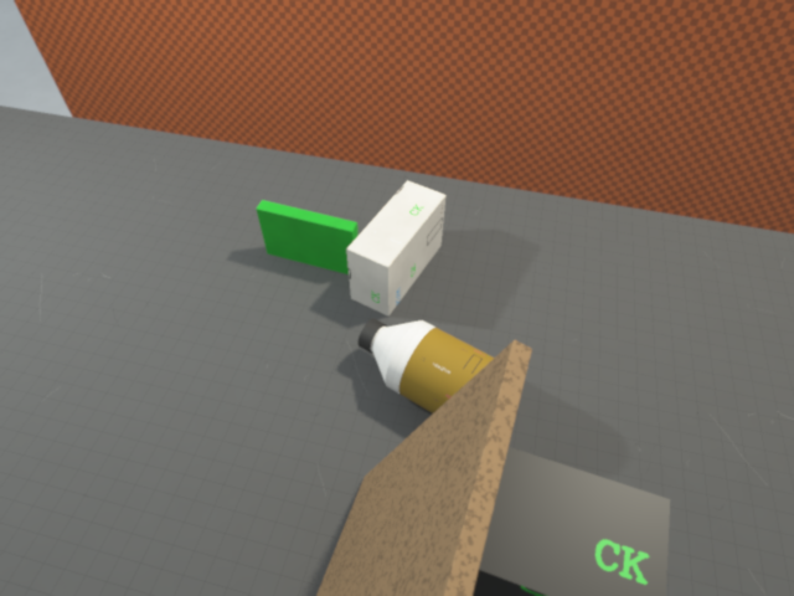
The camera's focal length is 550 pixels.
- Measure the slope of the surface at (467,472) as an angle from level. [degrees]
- ~71°.
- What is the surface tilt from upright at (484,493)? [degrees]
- ~71°.
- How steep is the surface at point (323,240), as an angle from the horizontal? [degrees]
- ~90°.
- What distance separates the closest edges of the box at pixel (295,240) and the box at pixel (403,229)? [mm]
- ~13 millimetres.
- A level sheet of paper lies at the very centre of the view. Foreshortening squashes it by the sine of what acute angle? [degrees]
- ~51°.
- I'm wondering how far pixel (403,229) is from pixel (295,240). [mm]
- ~125 millimetres.
